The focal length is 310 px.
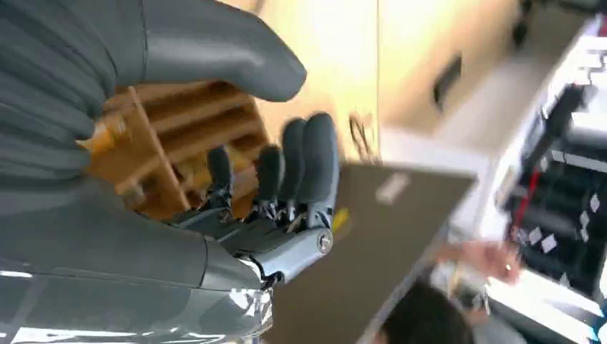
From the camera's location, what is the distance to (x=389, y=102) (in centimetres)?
68.0

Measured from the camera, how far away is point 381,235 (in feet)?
1.347

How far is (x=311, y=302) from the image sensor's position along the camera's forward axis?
360 millimetres

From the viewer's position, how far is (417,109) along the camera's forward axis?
0.810 m

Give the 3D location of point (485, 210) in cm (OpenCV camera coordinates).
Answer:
(33.0, 6.5, 55.9)

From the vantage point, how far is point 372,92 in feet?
2.007

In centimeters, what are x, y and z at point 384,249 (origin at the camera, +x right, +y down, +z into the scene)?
(10.0, 9.4, 38.7)

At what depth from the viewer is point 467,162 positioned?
1.840 ft

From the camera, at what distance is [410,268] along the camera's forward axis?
0.348 m

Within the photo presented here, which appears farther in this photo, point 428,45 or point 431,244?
point 428,45

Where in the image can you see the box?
(179, 137)

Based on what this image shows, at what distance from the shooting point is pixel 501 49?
3.964 feet

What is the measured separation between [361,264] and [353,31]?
0.362m

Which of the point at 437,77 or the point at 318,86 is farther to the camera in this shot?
the point at 437,77

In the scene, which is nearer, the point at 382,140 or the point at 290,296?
the point at 290,296

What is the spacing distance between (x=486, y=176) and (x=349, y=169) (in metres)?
0.237

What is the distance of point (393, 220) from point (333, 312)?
0.503 feet

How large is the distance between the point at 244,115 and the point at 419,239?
0.832 ft
